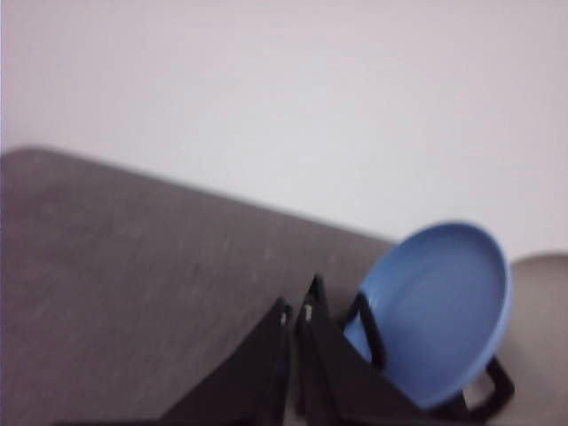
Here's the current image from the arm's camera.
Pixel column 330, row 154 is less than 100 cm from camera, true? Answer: Yes.
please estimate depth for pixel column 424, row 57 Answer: 67.6 cm.
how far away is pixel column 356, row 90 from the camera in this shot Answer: 69.7 cm.
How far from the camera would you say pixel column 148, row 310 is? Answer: 42.9 cm.
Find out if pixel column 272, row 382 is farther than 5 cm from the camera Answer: Yes.
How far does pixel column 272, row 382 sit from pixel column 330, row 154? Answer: 68.5 cm.
